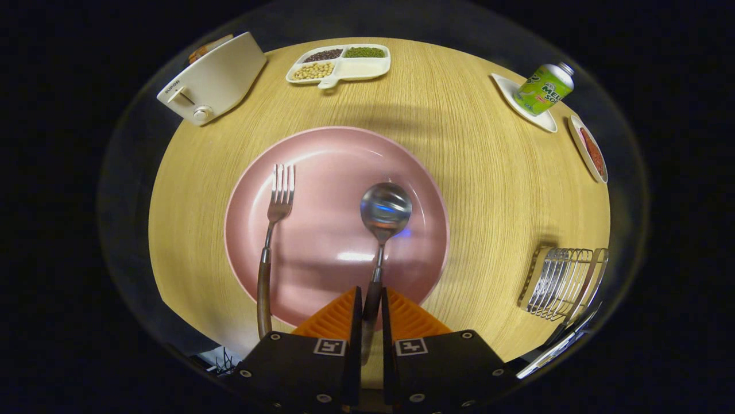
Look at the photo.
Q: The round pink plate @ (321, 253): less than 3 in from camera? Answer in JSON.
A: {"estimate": false}
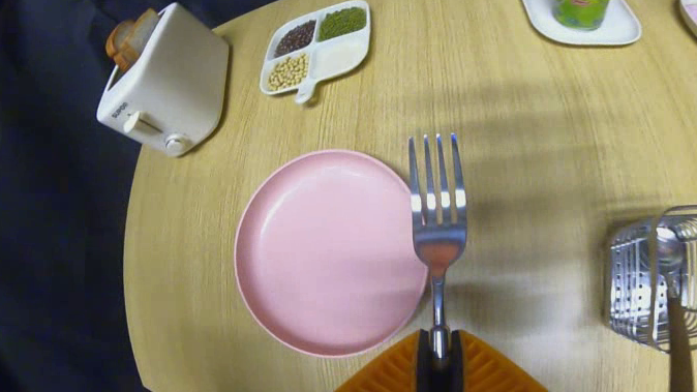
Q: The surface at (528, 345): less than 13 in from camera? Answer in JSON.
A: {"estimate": true}
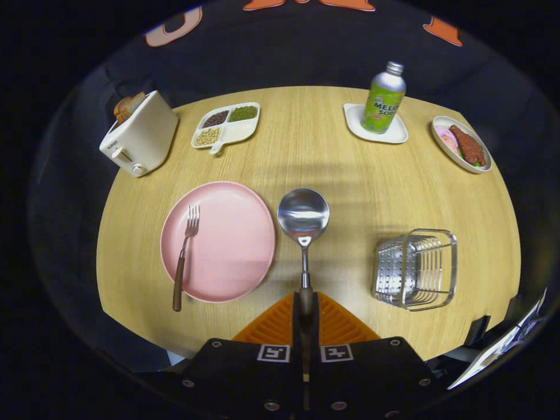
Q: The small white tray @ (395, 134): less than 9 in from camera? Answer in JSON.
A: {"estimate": false}
